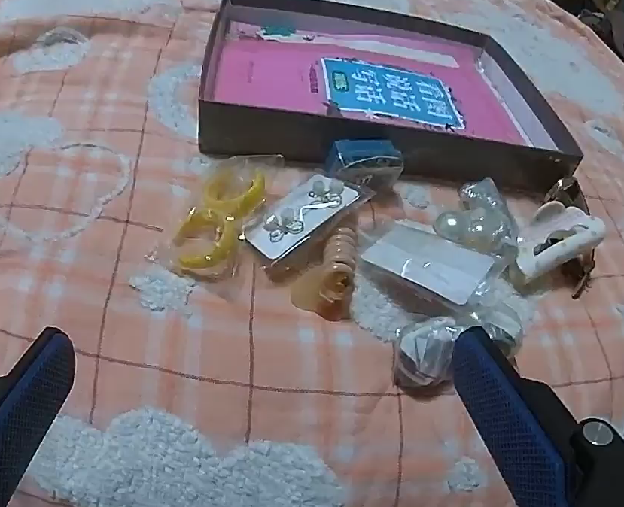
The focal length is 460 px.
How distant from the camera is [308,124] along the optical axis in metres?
0.286

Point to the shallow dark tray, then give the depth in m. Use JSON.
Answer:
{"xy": [287, 132], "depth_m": 0.290}

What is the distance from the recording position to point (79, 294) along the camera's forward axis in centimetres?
22.1

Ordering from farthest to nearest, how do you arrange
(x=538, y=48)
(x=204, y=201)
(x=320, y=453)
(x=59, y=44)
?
(x=538, y=48) > (x=59, y=44) > (x=204, y=201) > (x=320, y=453)

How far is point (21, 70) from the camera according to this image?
12.87 inches

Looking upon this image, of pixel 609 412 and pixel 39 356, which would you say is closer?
pixel 39 356

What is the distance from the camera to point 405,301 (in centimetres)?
26.5

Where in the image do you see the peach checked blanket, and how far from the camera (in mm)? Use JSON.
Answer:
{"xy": [51, 210], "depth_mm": 243}

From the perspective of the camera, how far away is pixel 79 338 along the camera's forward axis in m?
0.210

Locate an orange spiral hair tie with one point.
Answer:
(332,281)

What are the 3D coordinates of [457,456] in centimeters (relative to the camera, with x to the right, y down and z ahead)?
(7.8, 10.7, 21.9)

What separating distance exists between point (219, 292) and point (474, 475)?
170 millimetres

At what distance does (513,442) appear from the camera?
3.34 inches

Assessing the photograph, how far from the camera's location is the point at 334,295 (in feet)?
0.801

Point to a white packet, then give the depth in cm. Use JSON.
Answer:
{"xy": [426, 267], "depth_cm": 25.1}

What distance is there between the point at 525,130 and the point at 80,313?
40.3cm

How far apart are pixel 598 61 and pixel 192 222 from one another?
27.81 inches

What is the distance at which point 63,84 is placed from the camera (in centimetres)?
32.3

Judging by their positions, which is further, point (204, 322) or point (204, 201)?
point (204, 201)

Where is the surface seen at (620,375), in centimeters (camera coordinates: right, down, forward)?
(21.1, 8.7, 25.7)

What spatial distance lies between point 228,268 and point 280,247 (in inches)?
1.21

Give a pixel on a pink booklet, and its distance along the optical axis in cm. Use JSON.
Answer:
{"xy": [261, 75], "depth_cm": 37.0}
